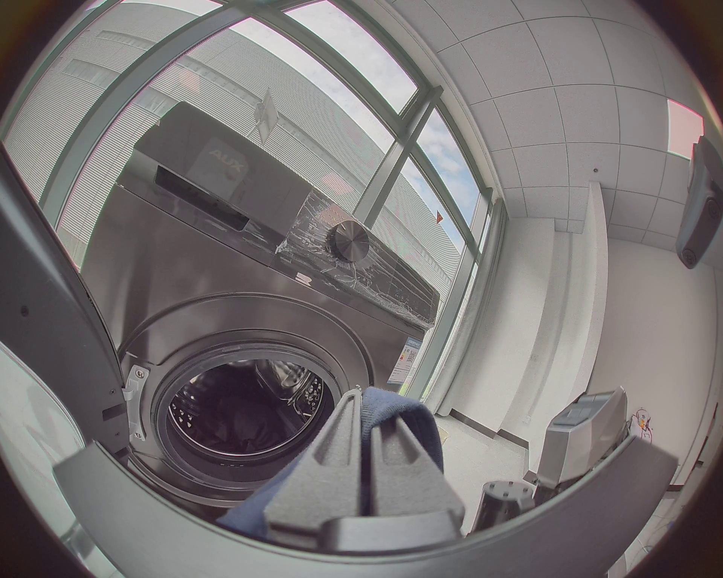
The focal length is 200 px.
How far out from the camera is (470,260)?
83.22 inches

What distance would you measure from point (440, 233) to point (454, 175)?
2.208 ft

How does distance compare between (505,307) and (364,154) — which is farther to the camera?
(505,307)

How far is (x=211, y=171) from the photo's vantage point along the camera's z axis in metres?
0.156

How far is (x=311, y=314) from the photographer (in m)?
0.266

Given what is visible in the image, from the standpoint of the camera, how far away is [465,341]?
1.983 metres

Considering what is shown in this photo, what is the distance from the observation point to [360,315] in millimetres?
311

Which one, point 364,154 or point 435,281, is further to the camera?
point 435,281

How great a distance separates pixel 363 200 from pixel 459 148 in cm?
152.8

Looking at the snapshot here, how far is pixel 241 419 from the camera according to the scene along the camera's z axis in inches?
14.11

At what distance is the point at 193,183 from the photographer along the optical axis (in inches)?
5.73

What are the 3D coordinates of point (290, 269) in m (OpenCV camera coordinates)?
(-0.086, -0.021, 0.233)

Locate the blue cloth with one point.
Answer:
(394, 413)

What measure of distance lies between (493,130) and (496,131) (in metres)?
0.035

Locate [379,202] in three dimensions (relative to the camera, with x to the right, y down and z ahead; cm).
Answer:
(11.2, -50.7, 110.3)

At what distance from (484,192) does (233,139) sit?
2.920m

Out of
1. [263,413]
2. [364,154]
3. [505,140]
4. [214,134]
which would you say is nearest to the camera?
[214,134]

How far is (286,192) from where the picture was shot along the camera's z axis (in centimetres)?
21.3
